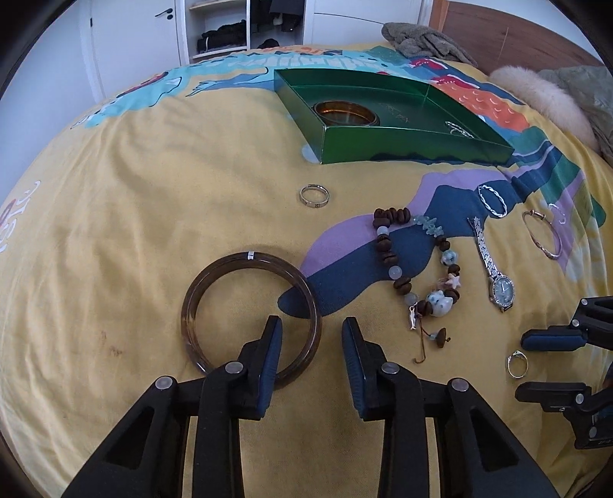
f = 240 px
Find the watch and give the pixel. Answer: column 494, row 272
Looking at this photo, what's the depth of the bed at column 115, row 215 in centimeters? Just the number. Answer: 13.9
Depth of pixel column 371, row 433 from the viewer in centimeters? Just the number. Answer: 8.8
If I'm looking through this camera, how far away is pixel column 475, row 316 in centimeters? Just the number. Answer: 12.1
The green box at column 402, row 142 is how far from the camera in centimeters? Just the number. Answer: 18.1
